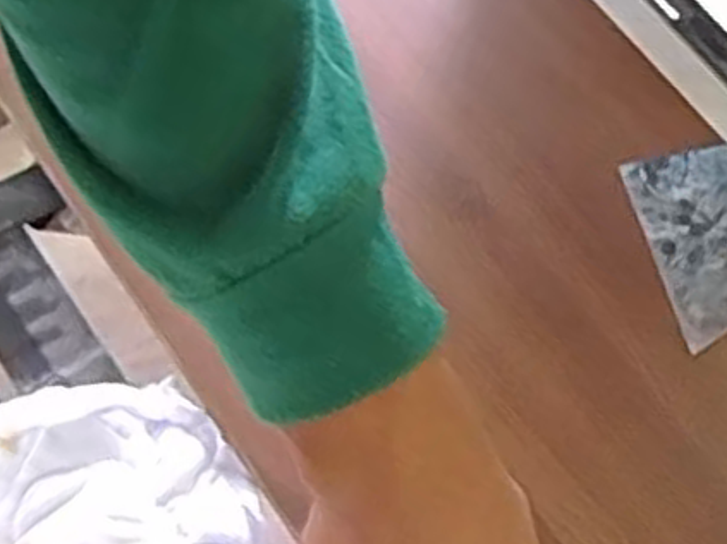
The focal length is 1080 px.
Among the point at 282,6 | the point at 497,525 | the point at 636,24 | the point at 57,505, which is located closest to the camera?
the point at 282,6

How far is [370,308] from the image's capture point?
30.9 cm

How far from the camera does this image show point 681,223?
559 millimetres

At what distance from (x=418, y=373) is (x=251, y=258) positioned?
0.06 metres

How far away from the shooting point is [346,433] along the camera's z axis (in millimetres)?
321

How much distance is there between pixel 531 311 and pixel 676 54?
0.622 feet

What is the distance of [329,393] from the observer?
310 millimetres

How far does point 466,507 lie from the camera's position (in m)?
0.33

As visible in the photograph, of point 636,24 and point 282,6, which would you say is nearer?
point 282,6

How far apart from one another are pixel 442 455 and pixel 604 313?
24.4 centimetres

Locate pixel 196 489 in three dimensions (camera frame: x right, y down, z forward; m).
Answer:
(-0.077, 0.102, 0.509)

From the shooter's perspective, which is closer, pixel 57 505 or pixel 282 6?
pixel 282 6

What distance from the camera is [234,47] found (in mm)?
292

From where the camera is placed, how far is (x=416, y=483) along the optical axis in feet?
1.06

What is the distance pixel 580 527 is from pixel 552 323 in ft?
0.35

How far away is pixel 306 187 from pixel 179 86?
0.133 feet

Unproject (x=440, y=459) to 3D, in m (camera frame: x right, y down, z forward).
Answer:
(0.024, 0.057, 0.323)

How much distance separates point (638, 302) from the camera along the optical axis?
1.807ft

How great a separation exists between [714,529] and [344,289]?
27.0 centimetres

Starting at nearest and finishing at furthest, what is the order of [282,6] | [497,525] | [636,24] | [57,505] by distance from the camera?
[282,6] < [497,525] < [57,505] < [636,24]

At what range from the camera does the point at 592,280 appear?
55.8 centimetres

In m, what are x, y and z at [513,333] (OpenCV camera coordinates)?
(0.074, 0.030, 0.527)
